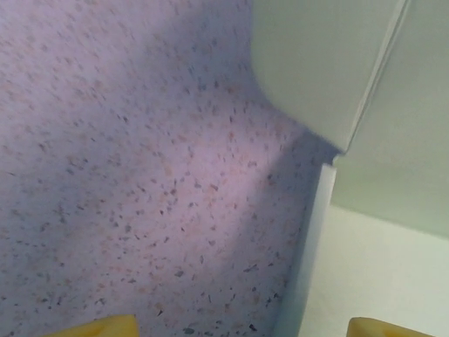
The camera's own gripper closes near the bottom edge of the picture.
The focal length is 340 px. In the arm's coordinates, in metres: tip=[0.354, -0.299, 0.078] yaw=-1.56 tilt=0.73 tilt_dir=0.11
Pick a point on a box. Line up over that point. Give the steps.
Box: pixel (411, 288)
Going straight down, the gripper lands at: (255, 320)
Error right in the image ≈ 0.069 m
Error up in the image ≈ 0.014 m
Image right, in the arm's axes = (cos(yaw), sin(yaw)) = (cos(-1.56), sin(-1.56)) = (0.011, -1.000)
Image up, in the arm's axes = (-sin(yaw), cos(yaw)) = (1.000, 0.011)
Move = error right × image right + error up × image up = 0.069 × (0.011, -1.000) + 0.014 × (1.000, 0.011) = (0.015, -0.069) m
Target = tip + move = (0.354, -0.299) + (0.015, -0.069) = (0.369, -0.368) m
Length of the move = √(0.015² + (-0.069)²) = 0.071 m
Already lined up (within 0.02 m)? 0.071 ≥ 0.02, so no
